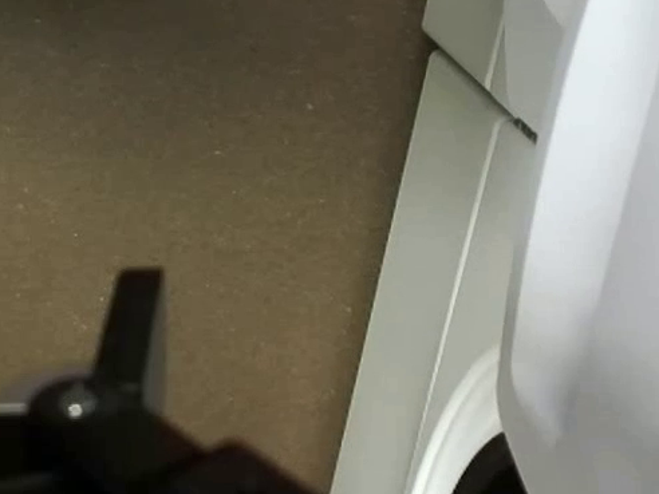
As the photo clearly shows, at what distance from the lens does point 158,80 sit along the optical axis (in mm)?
823

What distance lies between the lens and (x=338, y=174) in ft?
2.855

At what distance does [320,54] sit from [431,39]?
10.0 cm

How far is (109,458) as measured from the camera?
0.341ft

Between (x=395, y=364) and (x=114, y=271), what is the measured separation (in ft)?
0.870

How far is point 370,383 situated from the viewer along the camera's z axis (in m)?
0.904

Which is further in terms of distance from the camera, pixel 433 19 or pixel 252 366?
pixel 252 366

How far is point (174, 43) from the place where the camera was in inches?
31.97

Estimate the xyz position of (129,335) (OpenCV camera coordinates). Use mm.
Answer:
(-27, 12, 131)

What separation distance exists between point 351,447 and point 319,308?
0.140m

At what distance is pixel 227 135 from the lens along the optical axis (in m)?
0.847

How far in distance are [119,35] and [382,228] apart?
11.34 inches

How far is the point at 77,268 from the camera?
2.886 ft

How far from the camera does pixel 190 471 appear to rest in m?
0.096

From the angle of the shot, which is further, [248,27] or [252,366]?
[252,366]

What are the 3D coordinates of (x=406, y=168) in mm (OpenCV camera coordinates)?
(64, -67, 839)

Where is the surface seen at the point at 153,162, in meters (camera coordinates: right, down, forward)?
(-0.155, -0.074, 0.849)

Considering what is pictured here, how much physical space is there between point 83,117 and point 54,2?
10.0 centimetres

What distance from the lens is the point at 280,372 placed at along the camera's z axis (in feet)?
3.084

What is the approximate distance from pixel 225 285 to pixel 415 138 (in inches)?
8.77
